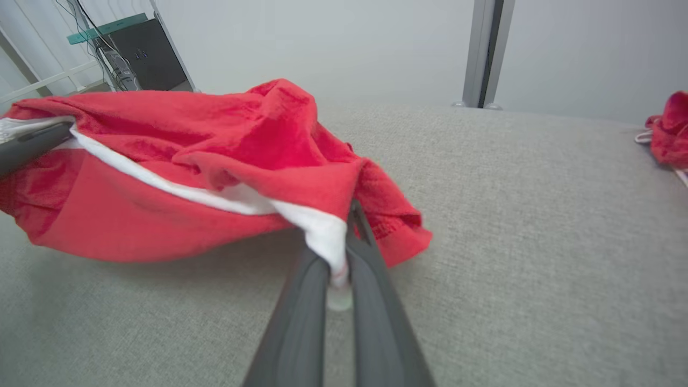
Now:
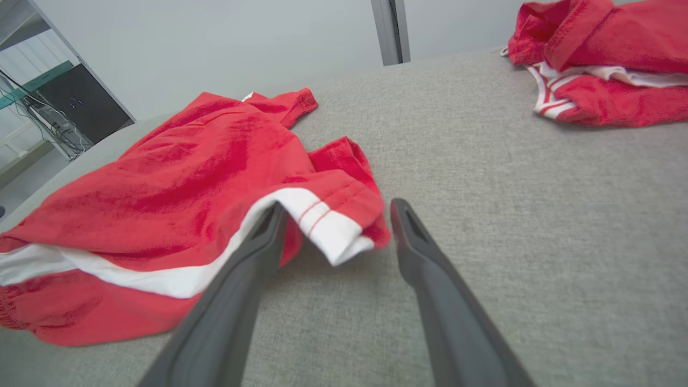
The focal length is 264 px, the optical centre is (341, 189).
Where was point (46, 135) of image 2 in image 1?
[106, 77]
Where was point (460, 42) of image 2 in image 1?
[554, 95]
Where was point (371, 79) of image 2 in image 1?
[475, 125]
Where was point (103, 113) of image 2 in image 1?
[163, 70]
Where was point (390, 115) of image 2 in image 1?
[508, 183]
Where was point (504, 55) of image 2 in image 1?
[641, 142]
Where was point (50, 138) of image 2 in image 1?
[109, 81]
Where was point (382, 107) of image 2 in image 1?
[497, 169]
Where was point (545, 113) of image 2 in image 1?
out of view
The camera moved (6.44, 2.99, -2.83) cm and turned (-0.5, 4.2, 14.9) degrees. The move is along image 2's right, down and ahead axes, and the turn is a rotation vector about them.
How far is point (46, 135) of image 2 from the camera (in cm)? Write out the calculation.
Same point in image 1: (106, 77)
Lens distortion: too large to triangulate
Depth by eye ≈ 153.8 cm
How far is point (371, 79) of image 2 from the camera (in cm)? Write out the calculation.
Same point in image 1: (475, 125)
Lens distortion: small
With the camera's turn undone = (475, 125) rotated by (0.5, -4.2, -14.9) degrees = (432, 96)
Shift in x = 432 − 371 = 61 px
Pixels from centre = 432 − 341 = 91 px
Depth = (focal length × move right − pixels from centre × move ahead) / shift = (264 × 6.44 − 91 × (-2.83)) / 61 = (1700.16 − (-257.53)) / 61 = 1957.69 / 61 = 32.1 cm
